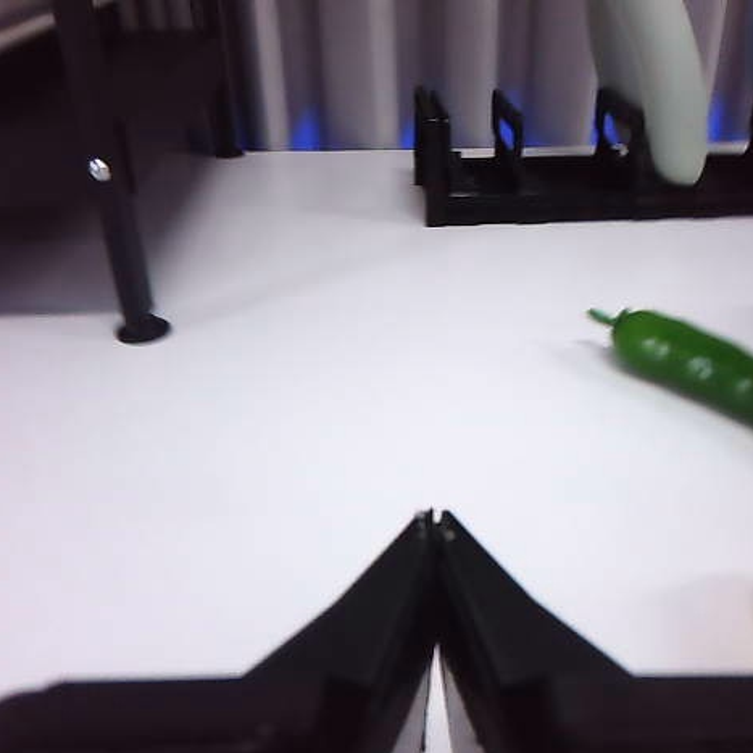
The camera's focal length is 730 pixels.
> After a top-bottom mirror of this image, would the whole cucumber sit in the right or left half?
right
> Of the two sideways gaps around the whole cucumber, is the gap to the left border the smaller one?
no
